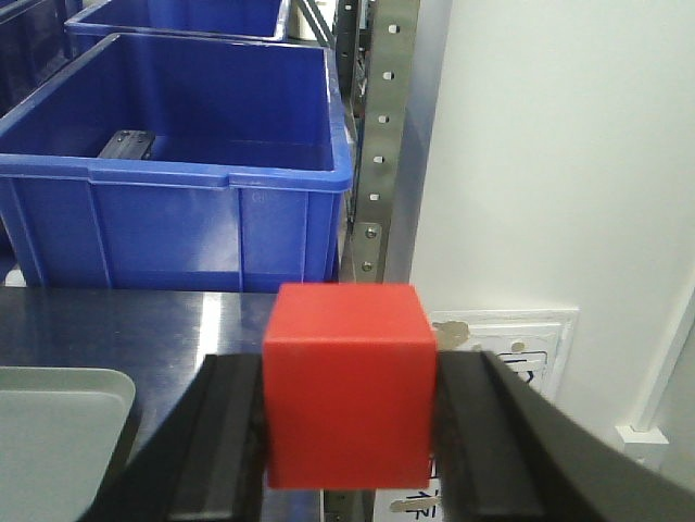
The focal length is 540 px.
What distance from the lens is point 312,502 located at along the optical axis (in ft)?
1.15

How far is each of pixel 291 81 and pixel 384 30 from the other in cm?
32.6

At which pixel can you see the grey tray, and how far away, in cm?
(54, 436), 37.1 cm

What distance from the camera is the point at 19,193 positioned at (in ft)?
1.62

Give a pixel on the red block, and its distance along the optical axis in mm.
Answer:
(348, 381), 101 mm

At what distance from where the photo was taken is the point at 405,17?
0.60 m

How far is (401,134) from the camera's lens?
2.112 feet

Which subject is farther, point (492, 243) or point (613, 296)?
point (613, 296)

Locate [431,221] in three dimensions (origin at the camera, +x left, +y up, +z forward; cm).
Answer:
(-12.5, 3.5, 79.1)

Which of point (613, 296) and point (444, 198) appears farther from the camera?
point (613, 296)

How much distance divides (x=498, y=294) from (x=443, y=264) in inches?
4.36

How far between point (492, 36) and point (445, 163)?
0.565ft

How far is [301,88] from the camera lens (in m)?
0.91

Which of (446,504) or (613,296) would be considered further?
(613,296)

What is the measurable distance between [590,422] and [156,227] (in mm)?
872

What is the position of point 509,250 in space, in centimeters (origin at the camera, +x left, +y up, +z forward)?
(-25.1, -0.9, 82.6)

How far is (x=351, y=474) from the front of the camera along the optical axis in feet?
0.36

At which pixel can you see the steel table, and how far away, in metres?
(164, 315), 0.516 metres

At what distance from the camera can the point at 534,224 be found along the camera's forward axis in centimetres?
81.1

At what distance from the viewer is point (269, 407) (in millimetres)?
103
